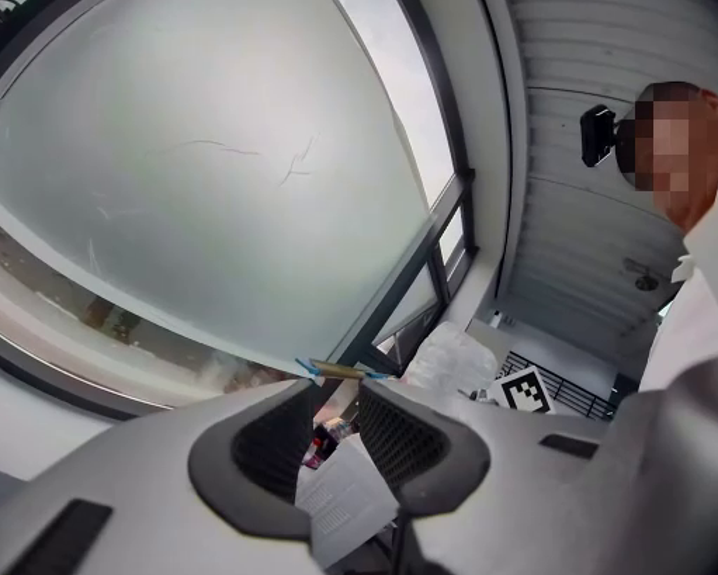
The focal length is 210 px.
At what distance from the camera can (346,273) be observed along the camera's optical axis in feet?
3.230

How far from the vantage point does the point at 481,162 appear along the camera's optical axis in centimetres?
132.9

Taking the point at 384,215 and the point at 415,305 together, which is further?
the point at 415,305

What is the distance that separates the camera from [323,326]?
3.320 ft

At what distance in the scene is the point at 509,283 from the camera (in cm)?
273.5

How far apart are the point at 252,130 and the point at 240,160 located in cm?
10.0

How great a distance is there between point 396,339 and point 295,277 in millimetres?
1222

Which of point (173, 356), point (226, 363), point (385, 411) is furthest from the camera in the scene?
point (226, 363)

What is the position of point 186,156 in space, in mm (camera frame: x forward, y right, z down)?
(386, -437, -338)

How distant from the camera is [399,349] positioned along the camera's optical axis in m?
1.777

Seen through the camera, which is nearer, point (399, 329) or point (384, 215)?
point (384, 215)

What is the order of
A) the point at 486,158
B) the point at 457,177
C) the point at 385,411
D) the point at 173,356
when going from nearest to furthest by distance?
the point at 385,411, the point at 173,356, the point at 486,158, the point at 457,177

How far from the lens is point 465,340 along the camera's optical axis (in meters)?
0.625

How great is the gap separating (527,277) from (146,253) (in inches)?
133.21

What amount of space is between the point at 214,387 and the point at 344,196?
118.8 centimetres

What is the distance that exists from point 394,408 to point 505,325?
12.909 ft

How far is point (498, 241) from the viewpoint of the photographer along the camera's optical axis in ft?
6.224

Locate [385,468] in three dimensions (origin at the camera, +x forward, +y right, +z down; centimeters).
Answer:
(8.4, 1.4, 8.5)

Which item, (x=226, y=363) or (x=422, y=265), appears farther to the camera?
(x=422, y=265)

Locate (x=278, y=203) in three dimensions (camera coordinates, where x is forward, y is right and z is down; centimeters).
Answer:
(63.1, -25.7, -27.6)

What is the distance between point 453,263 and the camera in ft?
6.833

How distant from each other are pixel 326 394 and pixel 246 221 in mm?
952

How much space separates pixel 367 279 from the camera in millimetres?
1117
